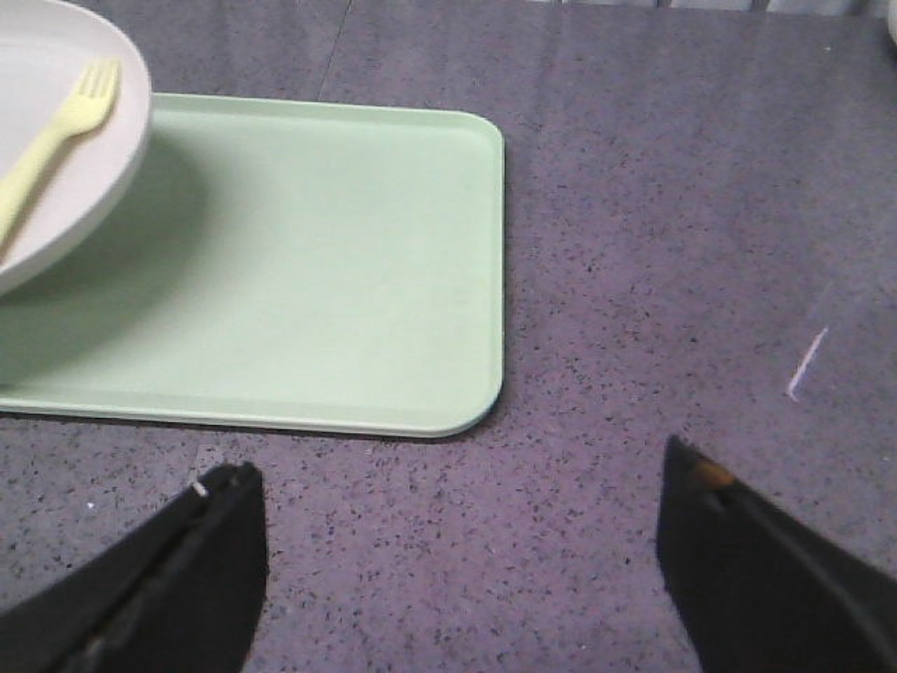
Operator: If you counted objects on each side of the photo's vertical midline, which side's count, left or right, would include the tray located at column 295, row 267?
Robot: left
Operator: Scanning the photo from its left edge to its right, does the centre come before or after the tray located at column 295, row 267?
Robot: after
